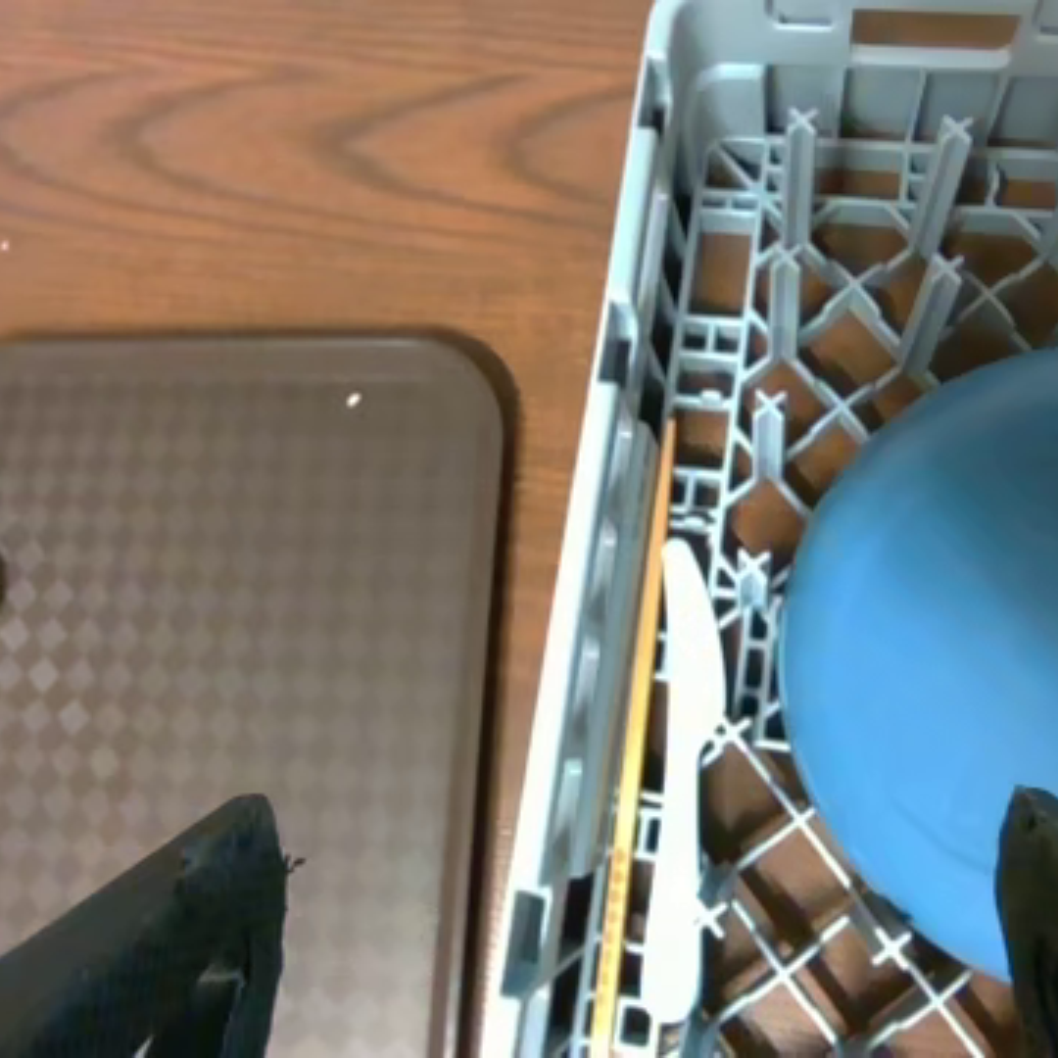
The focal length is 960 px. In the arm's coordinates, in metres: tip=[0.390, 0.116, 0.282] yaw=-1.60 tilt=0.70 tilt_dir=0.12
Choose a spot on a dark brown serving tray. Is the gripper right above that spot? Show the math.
Dark brown serving tray: at (227, 648)
Going straight down, the gripper lands at: (739, 808)
Error right in the picture ≈ -0.216 m
Error up in the picture ≈ 0.064 m
Picture right, in the arm's axes = (cos(yaw), sin(yaw)) = (cos(-1.60), sin(-1.60)) = (-0.029, -1.000)
Picture up, in the arm's axes = (-sin(yaw), cos(yaw)) = (1.000, -0.029)
Move = error right · picture right + error up · picture up = -0.216 · (-0.029, -1.000) + 0.064 · (1.000, -0.029) = (0.070, 0.214) m
Goal = tip + move = (0.390, 0.116) + (0.070, 0.214) = (0.460, 0.330) m
Distance to move = √(0.070² + 0.214²) = 0.225 m
Lined up (within 0.02 m)? 0.225 ≥ 0.02, so no
